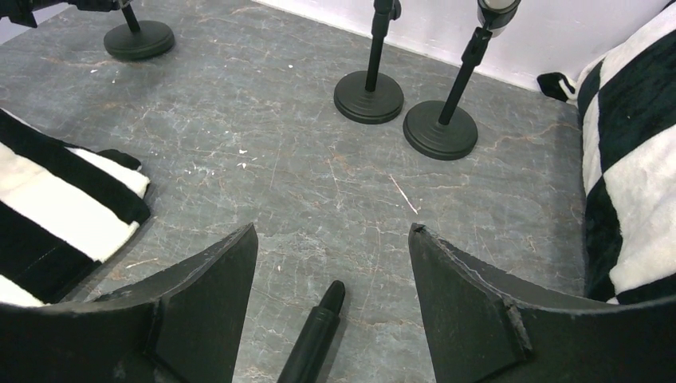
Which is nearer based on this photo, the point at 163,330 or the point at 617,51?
the point at 163,330

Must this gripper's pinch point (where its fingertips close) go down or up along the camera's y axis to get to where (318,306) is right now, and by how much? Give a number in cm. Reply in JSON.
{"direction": "down", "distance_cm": 9.9}

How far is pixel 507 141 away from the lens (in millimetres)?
524

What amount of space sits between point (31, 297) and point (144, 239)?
0.363 feet

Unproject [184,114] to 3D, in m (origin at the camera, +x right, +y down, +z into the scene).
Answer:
(-0.230, -0.118, 0.520)

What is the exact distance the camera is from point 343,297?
1.184ft

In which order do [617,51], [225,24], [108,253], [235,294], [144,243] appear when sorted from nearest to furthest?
1. [235,294]
2. [108,253]
3. [144,243]
4. [617,51]
5. [225,24]

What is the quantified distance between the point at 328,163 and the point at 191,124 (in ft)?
0.706

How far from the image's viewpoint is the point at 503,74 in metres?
0.616

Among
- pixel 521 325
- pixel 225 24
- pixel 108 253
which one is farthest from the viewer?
pixel 225 24

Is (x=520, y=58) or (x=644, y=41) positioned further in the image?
(x=520, y=58)

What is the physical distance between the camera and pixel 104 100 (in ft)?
1.726

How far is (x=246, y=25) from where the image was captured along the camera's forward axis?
2.157 feet

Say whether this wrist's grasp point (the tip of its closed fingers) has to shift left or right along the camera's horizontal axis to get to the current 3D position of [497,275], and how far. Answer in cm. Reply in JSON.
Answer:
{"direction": "right", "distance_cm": 4.4}

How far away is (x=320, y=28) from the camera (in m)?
0.666

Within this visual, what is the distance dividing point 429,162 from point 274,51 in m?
0.344

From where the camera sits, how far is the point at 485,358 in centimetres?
7.5

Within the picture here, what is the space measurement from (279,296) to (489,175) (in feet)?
1.081

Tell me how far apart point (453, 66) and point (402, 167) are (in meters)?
0.264

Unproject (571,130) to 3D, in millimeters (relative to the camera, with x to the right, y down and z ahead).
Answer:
(377, -99, 547)

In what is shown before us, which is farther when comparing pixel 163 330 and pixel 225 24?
pixel 225 24

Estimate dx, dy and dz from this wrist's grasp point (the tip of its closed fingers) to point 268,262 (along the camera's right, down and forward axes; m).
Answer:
(-0.077, 0.064, 0.247)

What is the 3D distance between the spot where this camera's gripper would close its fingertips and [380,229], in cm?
28.6

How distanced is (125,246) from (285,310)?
203mm

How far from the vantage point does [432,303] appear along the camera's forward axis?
0.116 meters

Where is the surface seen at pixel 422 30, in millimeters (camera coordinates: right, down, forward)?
(159, -300, 636)

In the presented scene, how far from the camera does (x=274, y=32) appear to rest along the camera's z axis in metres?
0.649
